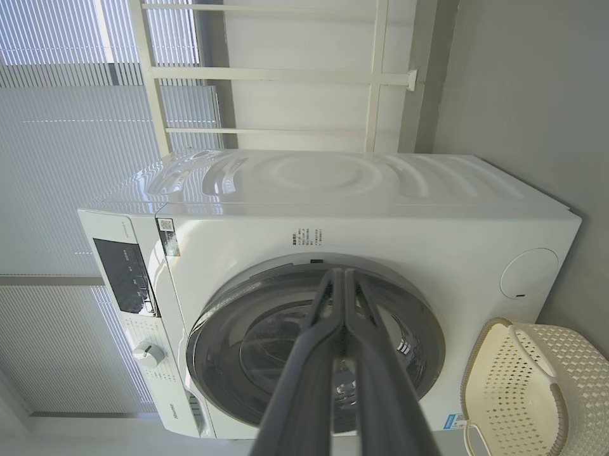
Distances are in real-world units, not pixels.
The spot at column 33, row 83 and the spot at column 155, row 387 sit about 133.5cm from each other.
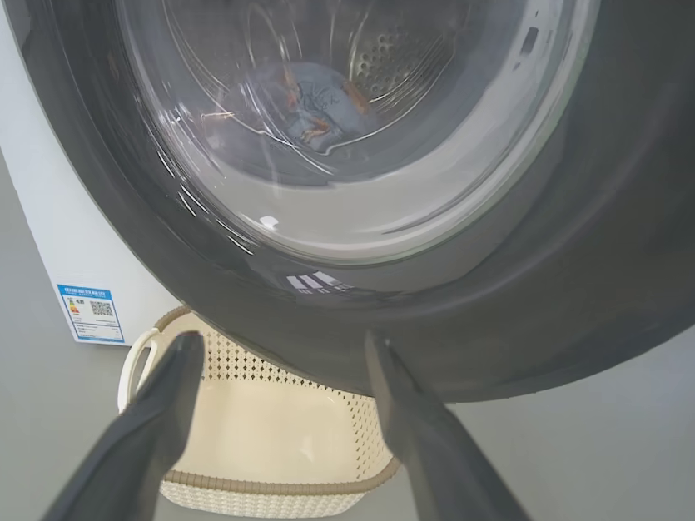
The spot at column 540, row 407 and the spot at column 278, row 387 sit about 39.1cm from each other.
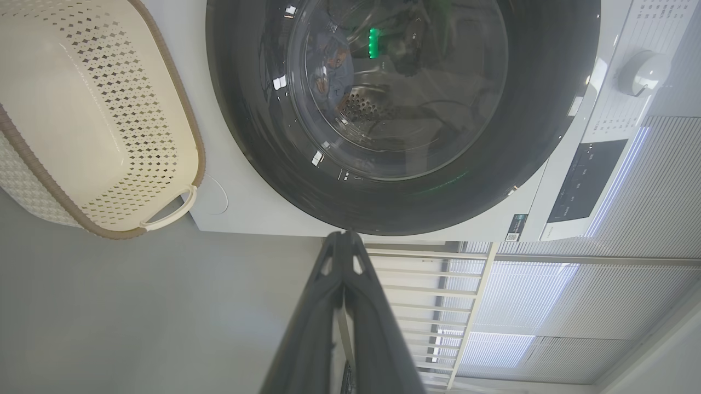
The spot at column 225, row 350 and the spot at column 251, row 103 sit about 69.7cm from each other.
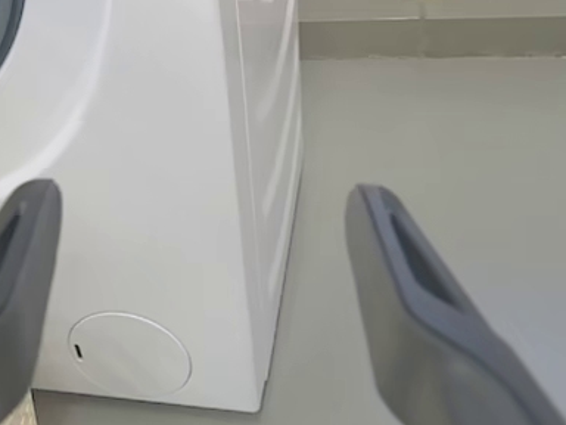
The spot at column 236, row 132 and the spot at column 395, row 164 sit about 48.3cm from each other.
